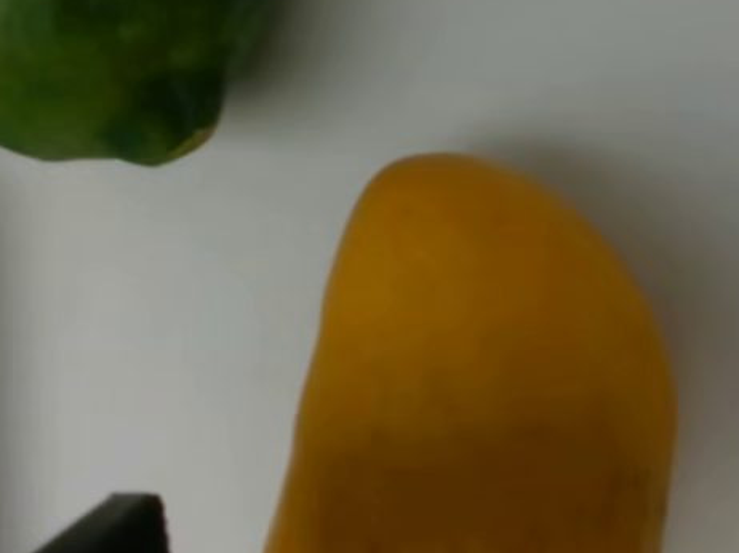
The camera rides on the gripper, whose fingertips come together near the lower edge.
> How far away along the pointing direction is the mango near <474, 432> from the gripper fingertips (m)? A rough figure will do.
0.02 metres
